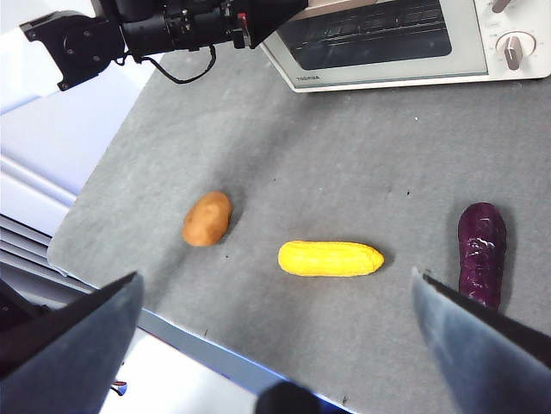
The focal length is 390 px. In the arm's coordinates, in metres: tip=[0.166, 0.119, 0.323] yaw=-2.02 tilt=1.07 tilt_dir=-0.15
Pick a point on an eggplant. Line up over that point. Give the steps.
Eggplant: at (480, 228)
Spot straight below the gripper: (439, 412)
Gap right in the image ≈ 0.080 m
Gap up in the image ≈ 0.149 m
Image right, in the arm's axes = (cos(yaw), sin(yaw)) = (cos(-2.02), sin(-2.02)) = (-0.434, -0.901)
Image up, in the arm's axes = (-sin(yaw), cos(yaw)) = (0.901, -0.434)
Move = gap right × image right + gap up × image up = 0.080 × (-0.434, -0.901) + 0.149 × (0.901, -0.434) = (0.100, -0.137) m
Goal = tip + move = (0.166, 0.119) + (0.100, -0.137) = (0.266, -0.018) m
Length of the move = √(0.100² + (-0.137)²) = 0.170 m
Already lined up (within 0.02 m)? 0.170 ≥ 0.02, so no
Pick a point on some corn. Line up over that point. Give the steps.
Corn: at (299, 258)
Spot straight below the gripper: (439, 412)
Gap right in the image ≈ -0.119 m
Gap up in the image ≈ 0.167 m
Image right, in the arm's axes = (cos(yaw), sin(yaw)) = (cos(-2.02), sin(-2.02)) = (-0.434, -0.901)
Image up, in the arm's axes = (-sin(yaw), cos(yaw)) = (0.901, -0.434)
Move = gap right × image right + gap up × image up = -0.119 × (-0.434, -0.901) + 0.167 × (0.901, -0.434) = (0.202, 0.035) m
Goal = tip + move = (0.166, 0.119) + (0.202, 0.035) = (0.368, 0.154) m
Length of the move = √(0.202² + 0.035²) = 0.205 m
Already lined up (within 0.02 m)? 0.205 ≥ 0.02, so no
